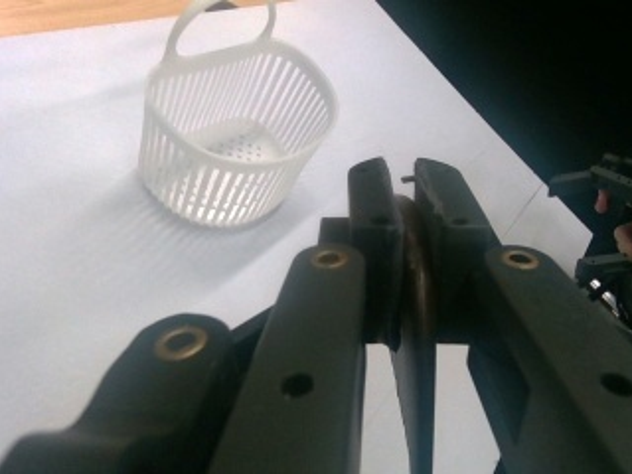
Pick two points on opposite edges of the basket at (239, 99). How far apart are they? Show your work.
Actual size ≈ 14.8 cm
Edge pixels: (166, 207), (275, 42)
Size in pixels = √((275 − 166)² + (207 − 42)²) = 198 px
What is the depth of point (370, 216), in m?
0.09
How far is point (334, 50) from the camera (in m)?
0.52
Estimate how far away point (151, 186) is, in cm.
30.2
